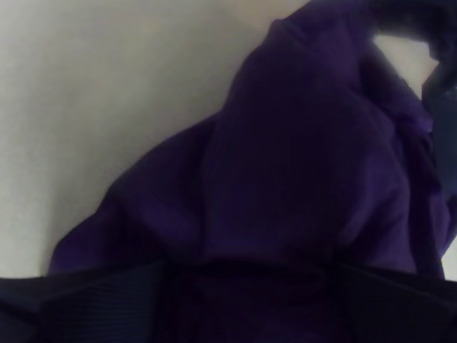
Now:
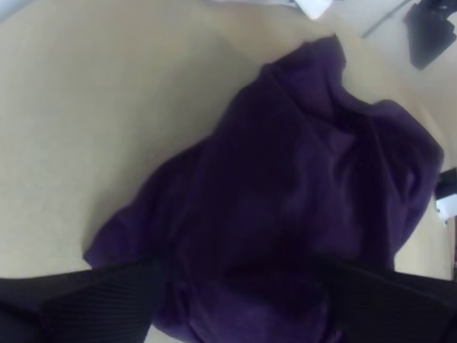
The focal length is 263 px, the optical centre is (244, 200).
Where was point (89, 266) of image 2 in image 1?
hidden
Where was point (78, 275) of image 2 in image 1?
on the gripper
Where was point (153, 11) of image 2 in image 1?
out of view
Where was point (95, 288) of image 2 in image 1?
on the gripper
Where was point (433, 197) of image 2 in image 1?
out of view
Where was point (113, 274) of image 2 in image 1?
on the gripper
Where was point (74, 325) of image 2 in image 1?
on the gripper
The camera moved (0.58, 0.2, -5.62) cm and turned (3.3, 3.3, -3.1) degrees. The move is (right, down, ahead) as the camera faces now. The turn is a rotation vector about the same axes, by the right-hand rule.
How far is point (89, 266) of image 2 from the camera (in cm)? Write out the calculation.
Match in image 1: hidden, so can't triangulate
Depth ≈ 14.5 cm
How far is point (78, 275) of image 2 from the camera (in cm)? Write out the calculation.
Match in image 1: it moves with the camera, so can't triangulate
Depth ≈ 5.9 cm
